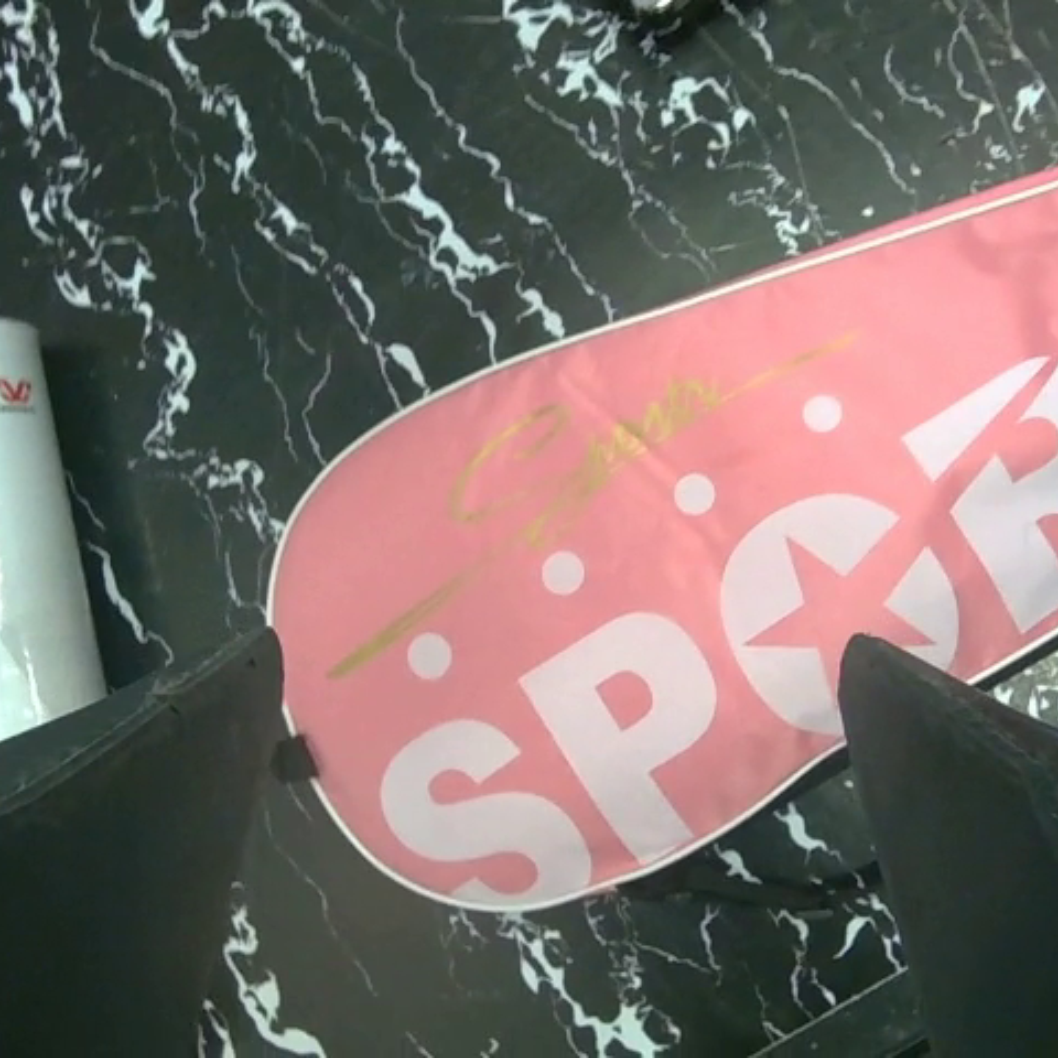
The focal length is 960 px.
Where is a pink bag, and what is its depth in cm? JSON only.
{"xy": [909, 441], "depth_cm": 38.8}
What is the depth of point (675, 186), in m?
0.447
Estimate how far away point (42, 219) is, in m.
0.513
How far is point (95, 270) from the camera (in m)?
0.506
